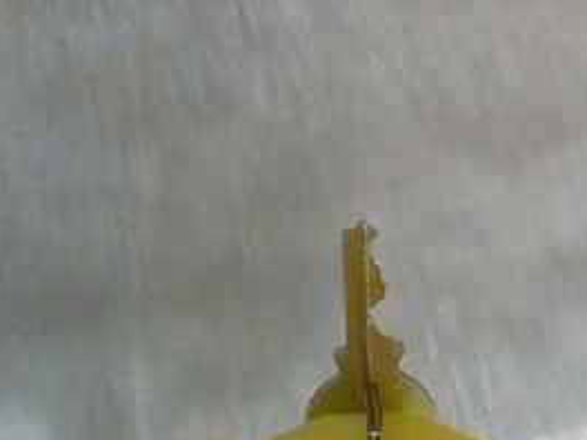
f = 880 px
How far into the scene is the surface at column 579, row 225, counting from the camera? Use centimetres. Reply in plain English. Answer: Depth: 11.9 cm.
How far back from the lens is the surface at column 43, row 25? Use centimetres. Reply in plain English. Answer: Close to 10.2 cm.
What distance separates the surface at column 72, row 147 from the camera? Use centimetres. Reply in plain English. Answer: Maybe 10.6 cm.
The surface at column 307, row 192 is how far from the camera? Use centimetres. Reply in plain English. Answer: The surface at column 307, row 192 sits about 11.2 cm away.
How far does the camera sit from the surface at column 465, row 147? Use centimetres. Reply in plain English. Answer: Close to 11.3 cm.
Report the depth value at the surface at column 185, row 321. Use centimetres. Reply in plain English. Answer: 11.5 cm, roughly.
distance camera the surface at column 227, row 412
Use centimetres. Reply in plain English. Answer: About 11.9 cm.
